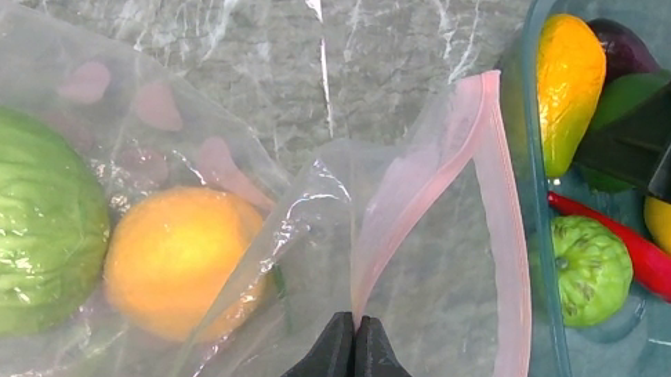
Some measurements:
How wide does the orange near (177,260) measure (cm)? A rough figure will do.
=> about 5 cm
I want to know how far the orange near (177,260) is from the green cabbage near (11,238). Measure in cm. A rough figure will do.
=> about 6 cm
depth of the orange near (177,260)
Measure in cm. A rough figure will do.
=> about 24 cm
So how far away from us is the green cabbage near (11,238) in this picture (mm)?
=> about 215 mm
